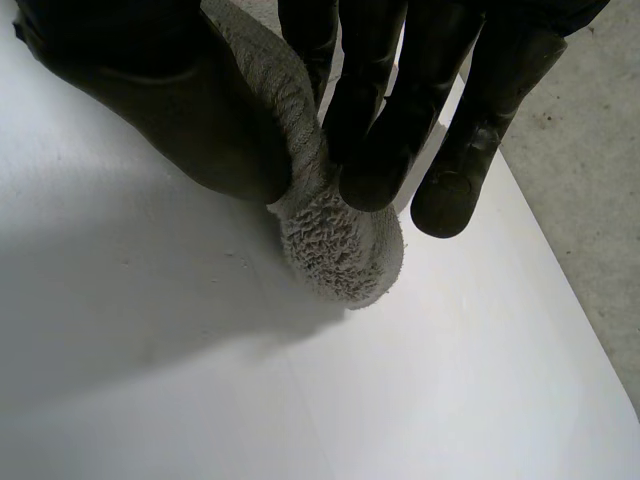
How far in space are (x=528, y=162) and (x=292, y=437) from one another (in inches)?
22.88

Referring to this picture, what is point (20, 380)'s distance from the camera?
10.4cm

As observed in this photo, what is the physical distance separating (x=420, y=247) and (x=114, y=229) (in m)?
0.215

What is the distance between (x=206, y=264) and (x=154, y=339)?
1.40 inches

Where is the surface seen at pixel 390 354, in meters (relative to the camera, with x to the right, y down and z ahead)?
(0.040, 0.064, 0.215)

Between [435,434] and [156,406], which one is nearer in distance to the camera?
[156,406]

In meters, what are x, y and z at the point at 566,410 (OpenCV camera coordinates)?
(0.235, 0.163, 0.367)

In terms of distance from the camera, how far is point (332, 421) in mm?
168

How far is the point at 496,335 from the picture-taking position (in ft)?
1.057

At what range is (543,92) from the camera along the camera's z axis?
1.858 feet

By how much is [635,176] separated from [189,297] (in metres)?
0.602

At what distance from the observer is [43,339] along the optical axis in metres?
0.110

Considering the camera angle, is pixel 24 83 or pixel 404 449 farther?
pixel 404 449

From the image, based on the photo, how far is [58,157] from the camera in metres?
0.132

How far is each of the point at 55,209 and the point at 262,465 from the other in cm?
11.1

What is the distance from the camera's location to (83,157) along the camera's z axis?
0.138 m

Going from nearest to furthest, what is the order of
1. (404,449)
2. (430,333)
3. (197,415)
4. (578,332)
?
(197,415)
(404,449)
(430,333)
(578,332)

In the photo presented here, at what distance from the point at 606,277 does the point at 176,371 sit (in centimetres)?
61.6

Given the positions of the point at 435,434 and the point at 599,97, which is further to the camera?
the point at 599,97

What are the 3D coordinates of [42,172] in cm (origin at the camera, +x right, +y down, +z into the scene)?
(-8.9, -2.1, 12.7)

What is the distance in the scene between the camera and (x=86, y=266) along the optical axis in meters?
0.125

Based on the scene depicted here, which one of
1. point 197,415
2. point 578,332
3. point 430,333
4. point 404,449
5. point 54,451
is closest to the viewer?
point 54,451

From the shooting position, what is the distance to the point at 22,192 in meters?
0.121
